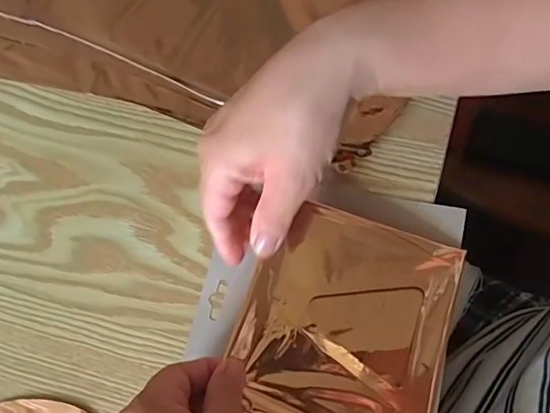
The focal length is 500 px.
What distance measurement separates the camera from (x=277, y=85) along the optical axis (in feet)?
0.830

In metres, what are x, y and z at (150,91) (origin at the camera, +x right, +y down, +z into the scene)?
(-0.093, -0.084, 0.411)

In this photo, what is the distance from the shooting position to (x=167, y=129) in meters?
0.396

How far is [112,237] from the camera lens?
364 millimetres

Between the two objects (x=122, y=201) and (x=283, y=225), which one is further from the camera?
(x=122, y=201)

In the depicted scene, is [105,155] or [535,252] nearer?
[105,155]

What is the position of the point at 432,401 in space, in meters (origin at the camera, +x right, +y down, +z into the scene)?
(0.098, 0.121, 0.292)

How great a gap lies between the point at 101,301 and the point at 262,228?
131 mm

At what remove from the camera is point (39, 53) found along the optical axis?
433mm

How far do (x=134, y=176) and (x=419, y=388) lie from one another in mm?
247

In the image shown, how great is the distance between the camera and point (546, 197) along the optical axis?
713 millimetres

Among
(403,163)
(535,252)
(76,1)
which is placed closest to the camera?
(403,163)

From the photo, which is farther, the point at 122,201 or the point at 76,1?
the point at 76,1

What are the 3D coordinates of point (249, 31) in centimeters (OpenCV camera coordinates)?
(-1.8, -13.5, 42.6)

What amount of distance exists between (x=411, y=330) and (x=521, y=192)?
0.502 metres

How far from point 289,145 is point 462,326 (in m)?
0.324

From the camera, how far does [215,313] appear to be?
33.1cm

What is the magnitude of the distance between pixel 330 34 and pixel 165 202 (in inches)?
6.90

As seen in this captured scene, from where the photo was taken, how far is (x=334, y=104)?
0.255 m

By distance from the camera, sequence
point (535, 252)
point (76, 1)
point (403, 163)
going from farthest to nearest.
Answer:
1. point (535, 252)
2. point (76, 1)
3. point (403, 163)

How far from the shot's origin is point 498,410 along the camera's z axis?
345 millimetres

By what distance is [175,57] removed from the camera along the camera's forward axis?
41.7 centimetres

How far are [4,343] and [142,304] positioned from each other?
92 millimetres
